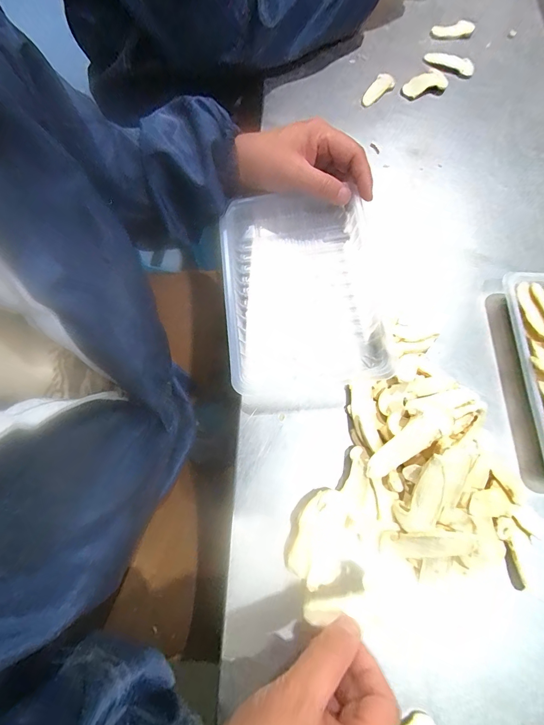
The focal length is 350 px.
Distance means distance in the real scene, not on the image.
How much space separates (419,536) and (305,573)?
0.308ft

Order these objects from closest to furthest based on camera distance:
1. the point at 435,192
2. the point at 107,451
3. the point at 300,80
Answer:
1. the point at 107,451
2. the point at 435,192
3. the point at 300,80

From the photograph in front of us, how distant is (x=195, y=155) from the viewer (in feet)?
1.093

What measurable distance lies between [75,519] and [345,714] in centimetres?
18.6

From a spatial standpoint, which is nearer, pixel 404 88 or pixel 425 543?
pixel 425 543

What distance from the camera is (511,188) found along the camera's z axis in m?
0.424

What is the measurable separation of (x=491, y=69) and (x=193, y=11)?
0.434 m

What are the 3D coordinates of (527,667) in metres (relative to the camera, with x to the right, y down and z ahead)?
(0.196, 0.235, 0.272)

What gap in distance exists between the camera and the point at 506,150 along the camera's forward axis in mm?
445

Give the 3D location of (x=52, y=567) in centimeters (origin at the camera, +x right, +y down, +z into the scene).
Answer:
(-11.6, 10.8, 18.7)

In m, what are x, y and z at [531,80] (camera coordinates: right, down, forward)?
(0.360, -0.391, 0.490)

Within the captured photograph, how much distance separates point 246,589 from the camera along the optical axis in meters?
0.283

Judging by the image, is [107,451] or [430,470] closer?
[107,451]

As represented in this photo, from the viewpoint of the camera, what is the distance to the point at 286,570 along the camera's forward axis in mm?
285

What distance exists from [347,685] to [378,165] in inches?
19.25

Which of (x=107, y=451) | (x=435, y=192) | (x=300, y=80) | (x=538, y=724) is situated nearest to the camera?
(x=107, y=451)

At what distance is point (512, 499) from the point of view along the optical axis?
0.951 ft

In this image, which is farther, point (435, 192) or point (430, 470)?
point (435, 192)

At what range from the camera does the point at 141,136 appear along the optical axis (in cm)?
34.3

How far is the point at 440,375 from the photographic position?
32.1 cm

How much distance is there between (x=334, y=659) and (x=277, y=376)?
0.207 m

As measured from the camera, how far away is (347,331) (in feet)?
1.137

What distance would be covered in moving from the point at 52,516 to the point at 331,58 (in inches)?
23.32
